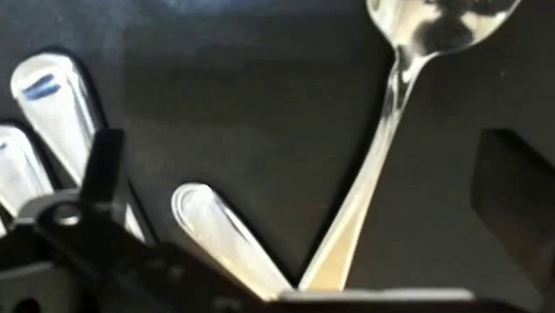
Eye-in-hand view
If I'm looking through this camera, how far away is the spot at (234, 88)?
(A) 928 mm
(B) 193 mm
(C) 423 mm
(B)

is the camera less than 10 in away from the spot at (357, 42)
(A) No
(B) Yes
(B)

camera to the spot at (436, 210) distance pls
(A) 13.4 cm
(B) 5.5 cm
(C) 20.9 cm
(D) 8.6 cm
(C)

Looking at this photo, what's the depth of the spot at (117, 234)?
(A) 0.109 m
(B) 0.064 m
(A)

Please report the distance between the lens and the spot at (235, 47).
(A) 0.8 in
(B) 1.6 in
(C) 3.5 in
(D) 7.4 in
(D)

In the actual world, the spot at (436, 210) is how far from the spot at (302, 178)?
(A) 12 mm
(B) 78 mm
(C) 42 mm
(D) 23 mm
(C)

